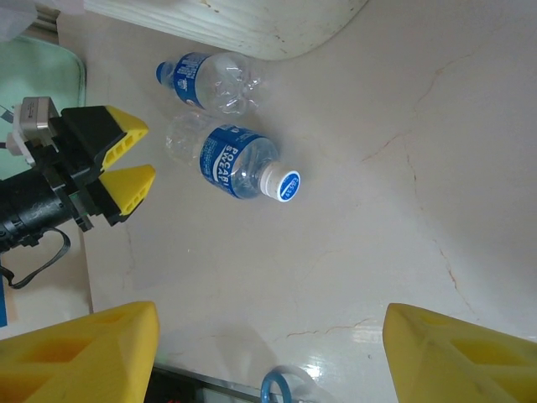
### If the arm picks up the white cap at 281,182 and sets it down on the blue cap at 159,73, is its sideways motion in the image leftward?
yes

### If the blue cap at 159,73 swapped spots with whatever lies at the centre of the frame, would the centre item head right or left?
left

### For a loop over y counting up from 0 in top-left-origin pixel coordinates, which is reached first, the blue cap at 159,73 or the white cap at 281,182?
the blue cap

